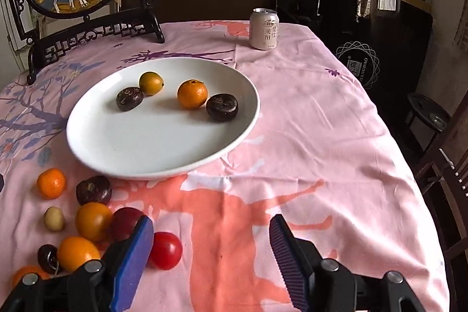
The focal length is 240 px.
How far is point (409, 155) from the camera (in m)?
0.974
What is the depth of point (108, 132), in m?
0.294
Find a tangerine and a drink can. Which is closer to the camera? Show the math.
Tangerine: pixel (191, 91), depth ~ 29.7 cm
Drink can: pixel (264, 20), depth ~ 43.1 cm
Compare the depths: 29.7 < 43.1
Closer to the camera: tangerine
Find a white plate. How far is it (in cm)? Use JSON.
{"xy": [155, 140], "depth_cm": 28.1}
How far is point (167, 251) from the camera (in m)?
0.171
